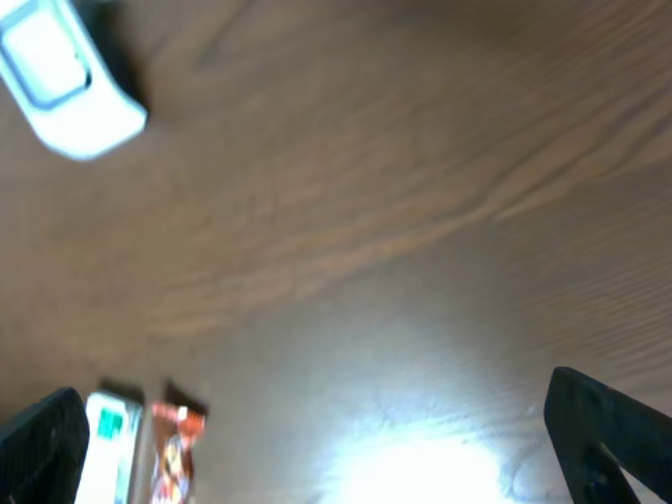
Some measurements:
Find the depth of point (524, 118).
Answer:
0.382 m.
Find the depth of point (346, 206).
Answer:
0.409 m.
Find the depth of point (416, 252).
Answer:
0.399 m.
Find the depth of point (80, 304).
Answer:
0.460 m.
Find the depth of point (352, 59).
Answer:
0.406 m.
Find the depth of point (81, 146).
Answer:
0.427 m.
